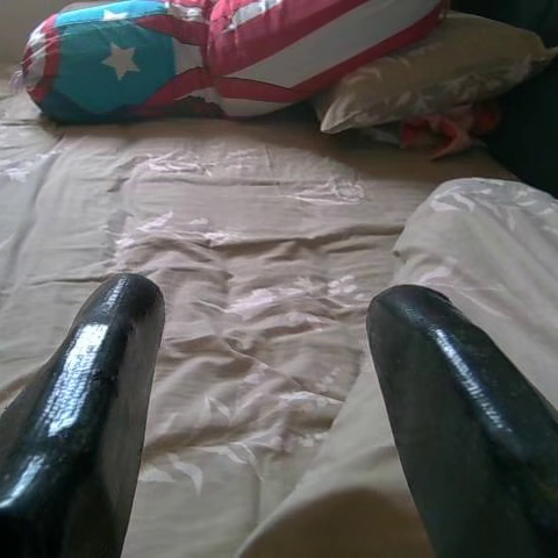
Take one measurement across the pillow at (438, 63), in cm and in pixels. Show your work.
Actual span: about 40.2 cm
Endpoints: (322, 93), (539, 38)
Span in the image = sqrt((539 - 322)^2 + (93 - 38)^2) = 224 px
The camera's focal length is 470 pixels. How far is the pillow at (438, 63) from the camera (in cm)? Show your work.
Distance from the camera = focal length * actual span / span in the image = 470 * 40.2 / 224 = 84.3 cm
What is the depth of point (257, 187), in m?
0.830
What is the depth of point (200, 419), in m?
0.460
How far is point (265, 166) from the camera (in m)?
0.883
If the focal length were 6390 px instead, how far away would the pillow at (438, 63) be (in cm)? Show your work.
Distance from the camera = focal length * actual span / span in the image = 6390 * 40.2 / 224 = 1146.8 cm
